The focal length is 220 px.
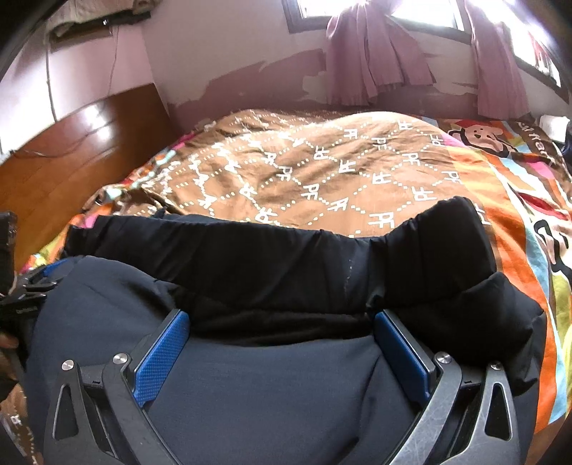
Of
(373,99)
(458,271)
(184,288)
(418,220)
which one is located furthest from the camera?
(373,99)

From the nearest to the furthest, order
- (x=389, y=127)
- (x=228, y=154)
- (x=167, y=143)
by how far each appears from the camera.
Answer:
1. (x=389, y=127)
2. (x=228, y=154)
3. (x=167, y=143)

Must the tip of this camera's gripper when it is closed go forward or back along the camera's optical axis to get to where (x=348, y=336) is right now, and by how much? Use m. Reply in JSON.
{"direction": "back", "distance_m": 0.021}

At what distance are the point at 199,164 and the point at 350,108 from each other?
709mm

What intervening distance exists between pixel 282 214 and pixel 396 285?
216 mm

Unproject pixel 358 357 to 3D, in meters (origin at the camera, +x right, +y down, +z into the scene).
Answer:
(0.037, 0.053, 0.094)

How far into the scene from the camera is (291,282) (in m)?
0.11

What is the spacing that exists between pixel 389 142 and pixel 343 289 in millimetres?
315

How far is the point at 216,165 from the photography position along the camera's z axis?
0.40 m

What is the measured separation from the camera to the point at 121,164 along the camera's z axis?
0.81 meters

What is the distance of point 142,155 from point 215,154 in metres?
0.82

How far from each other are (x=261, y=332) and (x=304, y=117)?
0.83 metres

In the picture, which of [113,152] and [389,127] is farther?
[113,152]

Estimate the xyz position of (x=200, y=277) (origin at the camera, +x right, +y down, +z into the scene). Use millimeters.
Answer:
(-48, 17, 123)

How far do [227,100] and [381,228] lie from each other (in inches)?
46.19

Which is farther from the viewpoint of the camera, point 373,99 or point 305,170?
point 373,99

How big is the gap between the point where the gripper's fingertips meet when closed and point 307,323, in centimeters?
2.3

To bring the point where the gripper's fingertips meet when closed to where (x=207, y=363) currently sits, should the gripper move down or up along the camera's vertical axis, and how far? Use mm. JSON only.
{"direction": "down", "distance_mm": 22}

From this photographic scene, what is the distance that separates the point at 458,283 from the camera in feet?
0.26

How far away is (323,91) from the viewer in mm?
817

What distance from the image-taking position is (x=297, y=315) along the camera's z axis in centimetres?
11.1

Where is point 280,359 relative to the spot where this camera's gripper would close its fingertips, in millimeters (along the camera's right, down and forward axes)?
(-2, 18, -30)

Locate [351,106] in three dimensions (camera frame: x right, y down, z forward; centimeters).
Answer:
(29.3, -60.1, 75.3)

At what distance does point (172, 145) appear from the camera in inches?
32.65

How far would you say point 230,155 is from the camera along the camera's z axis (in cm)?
42.1

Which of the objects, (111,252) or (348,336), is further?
(111,252)

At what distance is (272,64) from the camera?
2.560ft
